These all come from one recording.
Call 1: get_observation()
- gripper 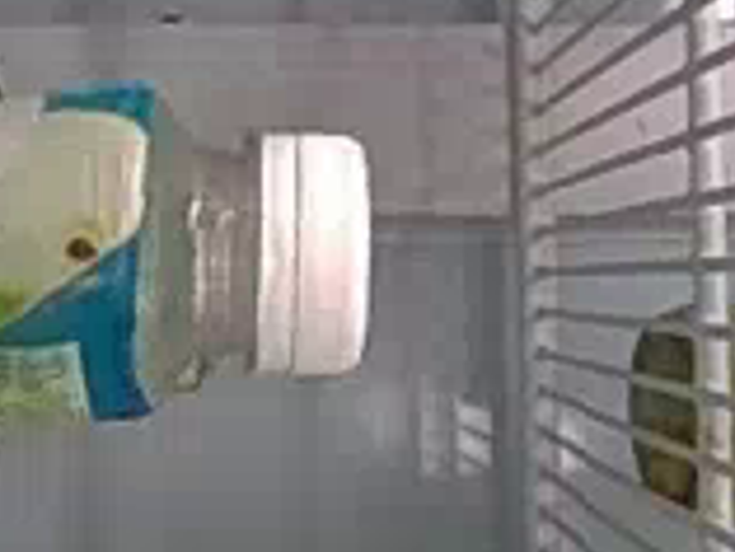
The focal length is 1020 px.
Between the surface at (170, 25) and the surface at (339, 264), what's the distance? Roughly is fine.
12 inches

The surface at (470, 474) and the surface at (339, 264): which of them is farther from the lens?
the surface at (470, 474)

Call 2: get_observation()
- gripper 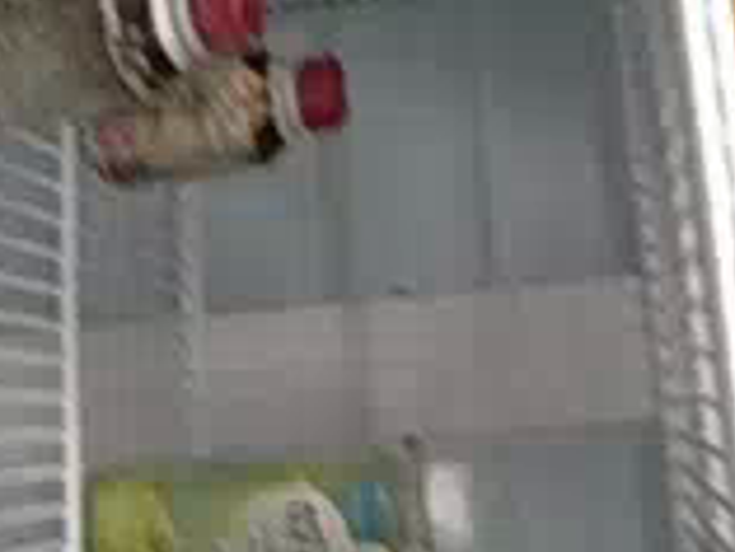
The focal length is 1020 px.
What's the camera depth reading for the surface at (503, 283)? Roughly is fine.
25 inches

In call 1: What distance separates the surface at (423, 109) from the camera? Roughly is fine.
17 inches

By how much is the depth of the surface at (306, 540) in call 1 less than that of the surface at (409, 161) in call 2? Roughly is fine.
8 inches

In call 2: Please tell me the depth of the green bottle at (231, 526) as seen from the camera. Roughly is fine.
18 inches

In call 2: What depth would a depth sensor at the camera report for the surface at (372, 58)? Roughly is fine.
26 inches

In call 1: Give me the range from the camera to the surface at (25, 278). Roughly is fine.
5 inches

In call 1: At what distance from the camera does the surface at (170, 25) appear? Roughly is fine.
17 inches

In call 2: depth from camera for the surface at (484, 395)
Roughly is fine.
24 inches

